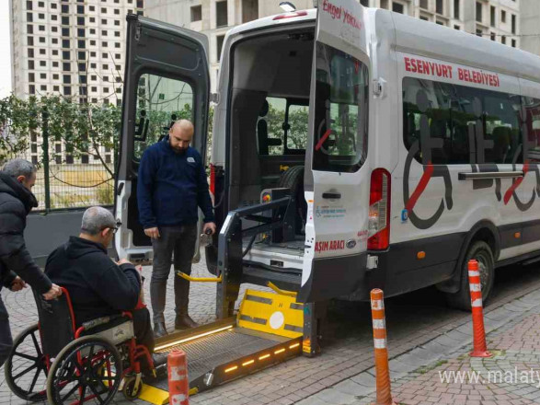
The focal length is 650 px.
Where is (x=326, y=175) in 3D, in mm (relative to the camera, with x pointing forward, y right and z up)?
(4982, 430, 208)

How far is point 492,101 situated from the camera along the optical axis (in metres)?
6.79

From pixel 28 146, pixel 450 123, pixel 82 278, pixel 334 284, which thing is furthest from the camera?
pixel 28 146

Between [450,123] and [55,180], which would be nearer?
[450,123]

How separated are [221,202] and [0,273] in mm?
2743

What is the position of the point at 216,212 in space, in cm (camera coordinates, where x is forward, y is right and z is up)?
(657, -54, -10)

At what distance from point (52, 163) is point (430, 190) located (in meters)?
6.42

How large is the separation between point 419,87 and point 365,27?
2.75 feet

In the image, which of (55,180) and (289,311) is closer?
(289,311)

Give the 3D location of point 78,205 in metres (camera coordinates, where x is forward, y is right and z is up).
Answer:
(10.36, -3.03, -0.05)

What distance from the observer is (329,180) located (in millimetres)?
4990

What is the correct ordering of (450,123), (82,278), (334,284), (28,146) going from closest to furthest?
(82,278) → (334,284) → (450,123) → (28,146)

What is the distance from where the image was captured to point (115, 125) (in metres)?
10.9

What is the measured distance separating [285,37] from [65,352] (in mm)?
3494

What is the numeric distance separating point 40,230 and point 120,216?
4105mm

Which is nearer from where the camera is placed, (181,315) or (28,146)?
(181,315)

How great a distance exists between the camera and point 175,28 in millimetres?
6386

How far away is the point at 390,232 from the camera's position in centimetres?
543

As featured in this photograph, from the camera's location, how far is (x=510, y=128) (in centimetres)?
708

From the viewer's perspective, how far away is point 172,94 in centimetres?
668

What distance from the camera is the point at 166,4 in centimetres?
5677

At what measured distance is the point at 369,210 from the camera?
530cm

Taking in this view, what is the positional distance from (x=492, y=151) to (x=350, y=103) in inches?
90.1
